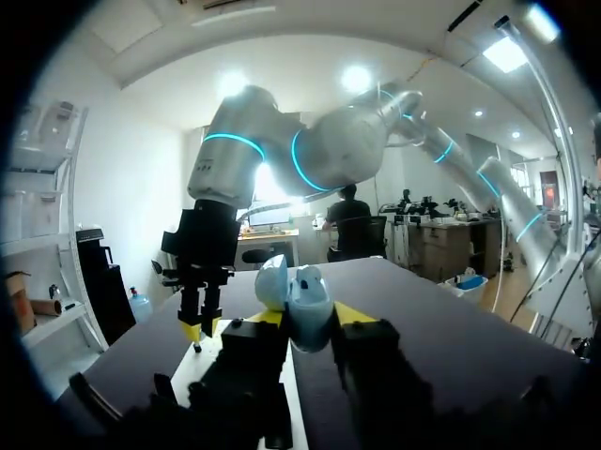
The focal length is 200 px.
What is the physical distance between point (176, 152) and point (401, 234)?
3209 millimetres

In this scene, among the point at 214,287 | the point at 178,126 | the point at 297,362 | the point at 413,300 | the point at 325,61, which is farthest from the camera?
the point at 178,126

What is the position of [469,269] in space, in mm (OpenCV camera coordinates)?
(1348, 340, 1240)

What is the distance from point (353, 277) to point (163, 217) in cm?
248.3

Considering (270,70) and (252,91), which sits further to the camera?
(270,70)

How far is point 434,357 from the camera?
17.2 cm

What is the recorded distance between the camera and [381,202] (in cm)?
278.0

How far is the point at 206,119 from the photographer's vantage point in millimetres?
2262

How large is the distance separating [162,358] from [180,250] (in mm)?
179

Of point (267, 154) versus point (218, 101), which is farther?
point (218, 101)

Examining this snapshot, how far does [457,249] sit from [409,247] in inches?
24.84

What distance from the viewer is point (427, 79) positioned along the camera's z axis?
5.320 feet

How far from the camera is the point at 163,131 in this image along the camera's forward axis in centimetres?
187.1

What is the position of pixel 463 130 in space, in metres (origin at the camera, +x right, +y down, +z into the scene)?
(2.700, -1.730, 2.343)

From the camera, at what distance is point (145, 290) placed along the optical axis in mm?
1513

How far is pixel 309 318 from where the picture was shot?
0.096 m

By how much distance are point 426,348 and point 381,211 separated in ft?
7.025

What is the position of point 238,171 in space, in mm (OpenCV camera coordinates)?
(-87, -71, 224)

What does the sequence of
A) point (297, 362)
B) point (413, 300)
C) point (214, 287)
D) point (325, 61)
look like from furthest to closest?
point (325, 61) > point (413, 300) > point (214, 287) > point (297, 362)

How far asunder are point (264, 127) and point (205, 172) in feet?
0.323

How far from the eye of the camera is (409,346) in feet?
0.689

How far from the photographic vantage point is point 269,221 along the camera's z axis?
2468 millimetres
